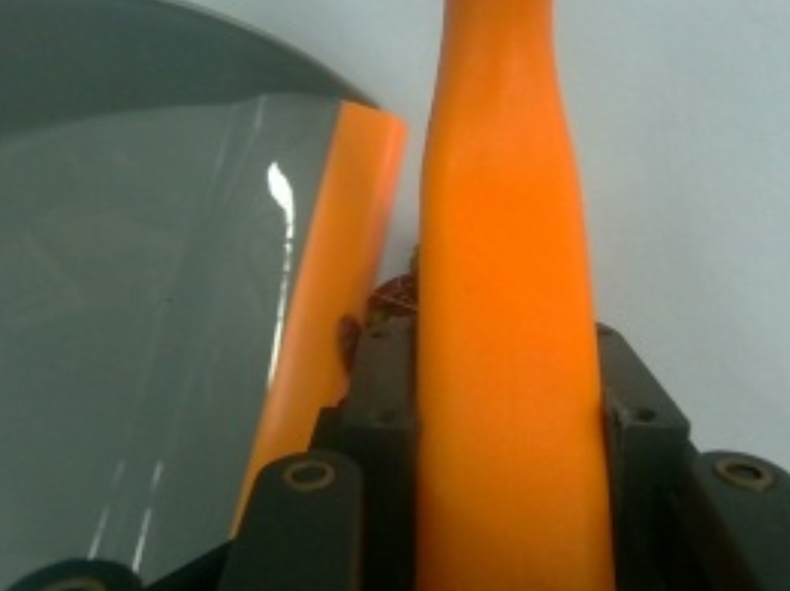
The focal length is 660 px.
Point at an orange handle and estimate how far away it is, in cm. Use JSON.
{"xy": [514, 571], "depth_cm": 7.3}
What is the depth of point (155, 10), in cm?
14.2
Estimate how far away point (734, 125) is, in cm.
16.7
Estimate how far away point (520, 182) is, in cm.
9.2
